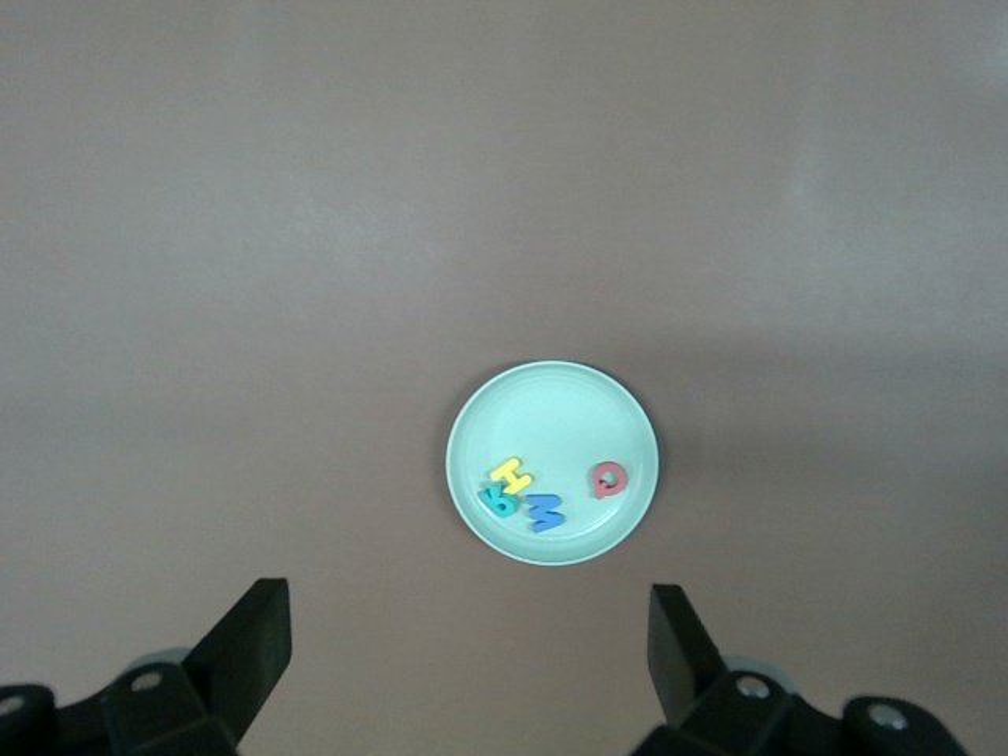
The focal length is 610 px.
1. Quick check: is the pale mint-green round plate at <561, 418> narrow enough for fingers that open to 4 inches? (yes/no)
No
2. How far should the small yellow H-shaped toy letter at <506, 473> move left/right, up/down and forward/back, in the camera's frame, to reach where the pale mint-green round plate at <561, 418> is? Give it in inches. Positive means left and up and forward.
(-2.1, +2.1, -0.1)
